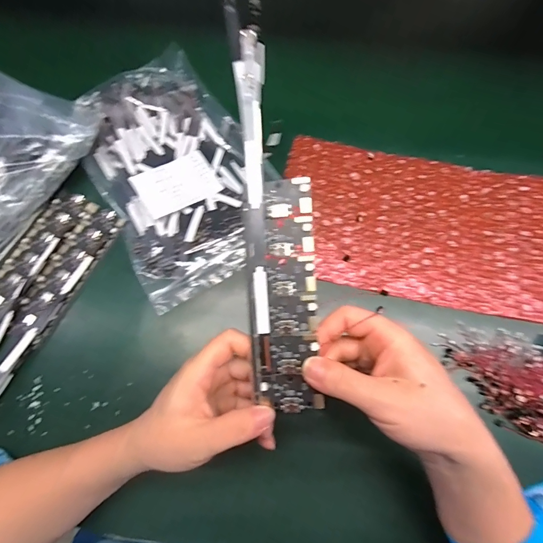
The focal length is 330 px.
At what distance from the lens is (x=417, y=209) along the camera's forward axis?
30.1 centimetres

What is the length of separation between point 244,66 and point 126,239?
18.3 cm

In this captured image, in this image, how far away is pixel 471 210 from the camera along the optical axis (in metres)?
0.302

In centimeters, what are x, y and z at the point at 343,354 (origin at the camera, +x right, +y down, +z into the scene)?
(4.3, 5.0, 19.6)

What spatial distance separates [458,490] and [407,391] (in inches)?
2.69

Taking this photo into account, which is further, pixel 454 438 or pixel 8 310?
pixel 8 310

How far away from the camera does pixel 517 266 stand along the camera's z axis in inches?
10.99

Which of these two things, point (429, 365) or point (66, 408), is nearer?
point (429, 365)

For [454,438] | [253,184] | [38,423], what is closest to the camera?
[454,438]

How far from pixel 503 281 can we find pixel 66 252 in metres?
0.383

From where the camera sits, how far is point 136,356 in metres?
0.272

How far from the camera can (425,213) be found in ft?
0.980

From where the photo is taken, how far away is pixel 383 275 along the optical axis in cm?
28.3

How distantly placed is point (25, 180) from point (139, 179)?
0.095 m

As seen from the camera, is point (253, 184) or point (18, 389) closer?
point (253, 184)

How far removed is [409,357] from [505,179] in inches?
9.58

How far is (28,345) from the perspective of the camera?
27.3 cm

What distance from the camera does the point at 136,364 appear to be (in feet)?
0.888

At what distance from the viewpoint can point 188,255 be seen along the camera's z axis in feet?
0.935

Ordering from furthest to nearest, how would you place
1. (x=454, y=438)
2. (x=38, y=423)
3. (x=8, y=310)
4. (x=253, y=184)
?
1. (x=8, y=310)
2. (x=38, y=423)
3. (x=253, y=184)
4. (x=454, y=438)

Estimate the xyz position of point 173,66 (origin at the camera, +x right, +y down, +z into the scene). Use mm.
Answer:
(-102, -213, 354)

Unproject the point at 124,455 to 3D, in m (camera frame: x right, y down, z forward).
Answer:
(-0.086, 0.108, 0.193)

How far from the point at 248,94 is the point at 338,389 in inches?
6.65
